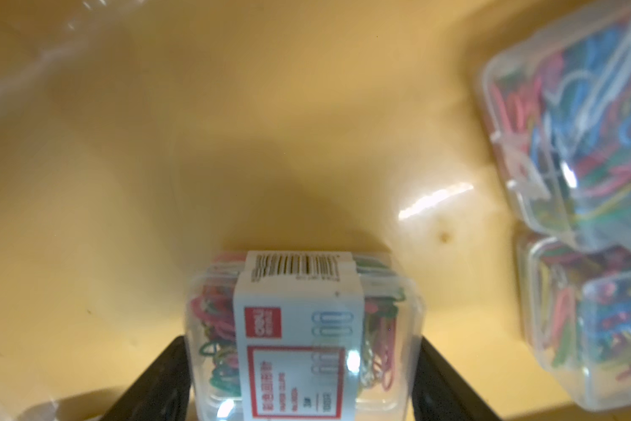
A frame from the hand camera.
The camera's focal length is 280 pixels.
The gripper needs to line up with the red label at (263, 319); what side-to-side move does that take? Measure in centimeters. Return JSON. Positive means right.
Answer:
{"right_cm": -1.0}
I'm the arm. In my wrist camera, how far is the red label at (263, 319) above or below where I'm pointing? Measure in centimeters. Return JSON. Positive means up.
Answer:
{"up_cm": 2.2}
